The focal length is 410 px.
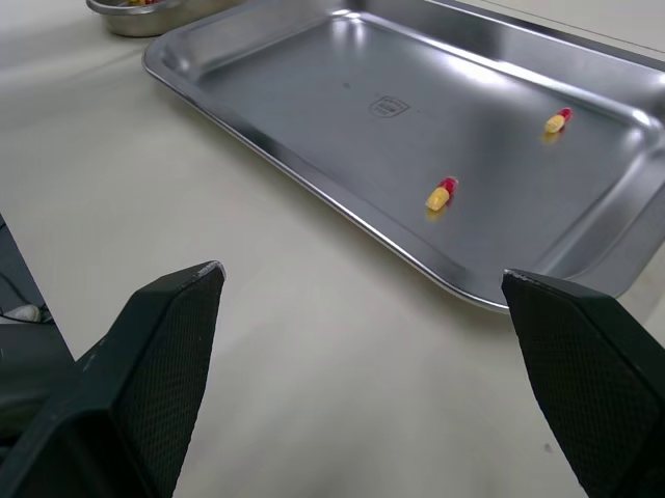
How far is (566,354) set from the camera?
0.075 m

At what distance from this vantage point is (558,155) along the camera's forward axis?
21.8cm

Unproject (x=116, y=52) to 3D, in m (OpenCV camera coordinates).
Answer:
(-0.181, -0.165, 0.333)

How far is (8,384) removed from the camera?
319mm

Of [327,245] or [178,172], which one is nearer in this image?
[327,245]

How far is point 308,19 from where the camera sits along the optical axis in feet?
1.090

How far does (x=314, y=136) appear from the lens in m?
0.240

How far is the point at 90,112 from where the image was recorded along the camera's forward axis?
0.902 ft

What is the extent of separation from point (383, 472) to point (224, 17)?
31.0 centimetres

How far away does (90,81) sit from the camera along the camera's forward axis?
304mm

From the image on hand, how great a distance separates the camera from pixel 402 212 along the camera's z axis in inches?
7.74

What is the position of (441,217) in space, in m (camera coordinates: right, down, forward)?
(0.051, -0.016, 0.193)

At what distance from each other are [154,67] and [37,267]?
142 mm

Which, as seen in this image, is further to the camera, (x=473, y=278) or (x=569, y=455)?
(x=473, y=278)

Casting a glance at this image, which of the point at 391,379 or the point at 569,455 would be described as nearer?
the point at 569,455

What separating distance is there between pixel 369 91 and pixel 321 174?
0.384ft

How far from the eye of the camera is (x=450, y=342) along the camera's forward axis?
0.154 m

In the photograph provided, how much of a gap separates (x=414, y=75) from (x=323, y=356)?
21.4 cm

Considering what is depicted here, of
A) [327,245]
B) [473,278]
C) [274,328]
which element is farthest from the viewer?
[327,245]

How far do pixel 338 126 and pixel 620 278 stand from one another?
0.168 metres

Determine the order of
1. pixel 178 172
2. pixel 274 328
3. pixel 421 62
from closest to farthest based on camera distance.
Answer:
1. pixel 274 328
2. pixel 178 172
3. pixel 421 62

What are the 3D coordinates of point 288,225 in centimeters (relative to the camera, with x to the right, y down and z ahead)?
(-2.2, -1.2, 19.8)

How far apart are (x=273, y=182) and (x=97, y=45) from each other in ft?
0.831
